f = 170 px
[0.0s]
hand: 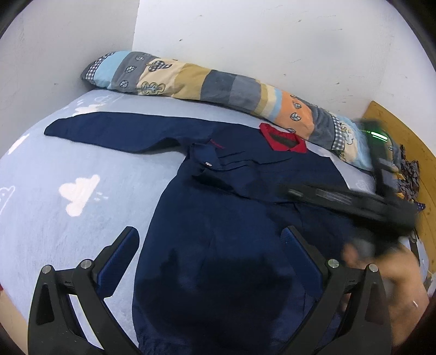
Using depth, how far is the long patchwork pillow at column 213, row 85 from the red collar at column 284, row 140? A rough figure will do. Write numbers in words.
three hundred thirty millimetres

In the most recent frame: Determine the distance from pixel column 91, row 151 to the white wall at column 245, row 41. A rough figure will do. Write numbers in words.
one thousand sixty millimetres

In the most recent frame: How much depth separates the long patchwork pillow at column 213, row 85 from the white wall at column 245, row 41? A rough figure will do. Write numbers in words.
two hundred twenty-six millimetres

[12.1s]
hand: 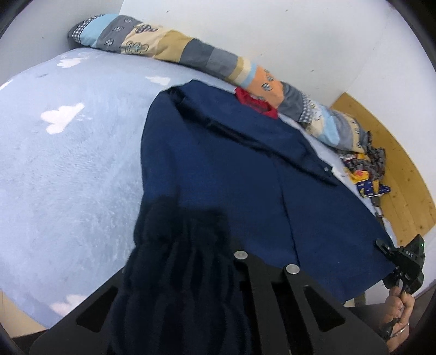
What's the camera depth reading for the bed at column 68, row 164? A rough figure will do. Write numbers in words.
one hundred sixty-one millimetres

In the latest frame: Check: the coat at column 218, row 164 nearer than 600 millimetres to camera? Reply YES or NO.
YES

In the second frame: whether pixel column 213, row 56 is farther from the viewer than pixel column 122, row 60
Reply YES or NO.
YES

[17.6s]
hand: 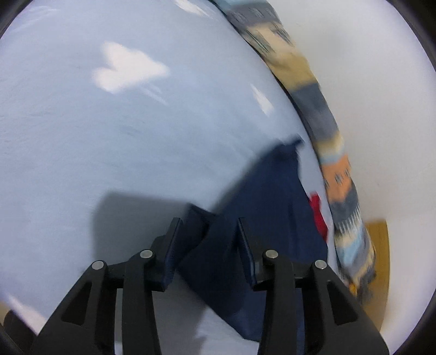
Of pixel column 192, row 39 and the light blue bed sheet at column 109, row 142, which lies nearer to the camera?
the light blue bed sheet at column 109, row 142

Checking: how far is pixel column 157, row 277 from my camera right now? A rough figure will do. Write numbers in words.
sixty-two millimetres

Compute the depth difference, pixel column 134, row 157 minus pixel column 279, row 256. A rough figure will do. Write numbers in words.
seventy-four millimetres

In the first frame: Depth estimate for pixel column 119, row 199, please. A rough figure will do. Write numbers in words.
two hundred forty-seven millimetres

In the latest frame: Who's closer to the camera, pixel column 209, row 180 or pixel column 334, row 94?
pixel column 209, row 180

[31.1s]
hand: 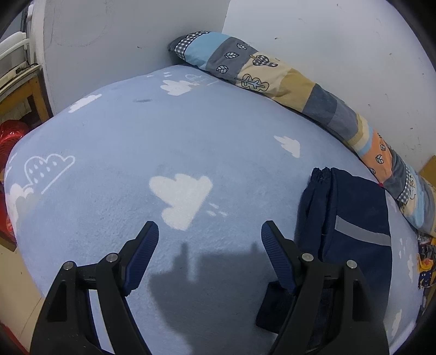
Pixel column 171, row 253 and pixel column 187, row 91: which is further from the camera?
pixel column 187, row 91

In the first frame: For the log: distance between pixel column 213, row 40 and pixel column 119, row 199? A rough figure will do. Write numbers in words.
one thousand eighty millimetres

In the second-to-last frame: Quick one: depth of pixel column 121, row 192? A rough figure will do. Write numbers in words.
one hundred thirty millimetres

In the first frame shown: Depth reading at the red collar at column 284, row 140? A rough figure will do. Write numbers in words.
five hundred six millimetres

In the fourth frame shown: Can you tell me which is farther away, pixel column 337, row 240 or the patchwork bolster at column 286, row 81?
the patchwork bolster at column 286, row 81

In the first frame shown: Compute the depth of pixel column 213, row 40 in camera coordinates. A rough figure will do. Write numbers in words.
seven hundred ninety-eight millimetres

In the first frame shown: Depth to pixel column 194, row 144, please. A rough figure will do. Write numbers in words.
three hundred fifty-six millimetres

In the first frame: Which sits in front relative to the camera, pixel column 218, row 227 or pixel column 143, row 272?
pixel column 143, row 272

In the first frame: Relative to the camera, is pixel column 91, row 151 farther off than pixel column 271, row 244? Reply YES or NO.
YES

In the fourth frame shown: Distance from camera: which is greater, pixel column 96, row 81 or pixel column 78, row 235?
pixel column 96, row 81

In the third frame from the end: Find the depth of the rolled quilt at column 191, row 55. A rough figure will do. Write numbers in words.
five hundred eighteen millimetres

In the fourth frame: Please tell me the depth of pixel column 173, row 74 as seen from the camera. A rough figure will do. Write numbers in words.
five hundred sixty-three millimetres

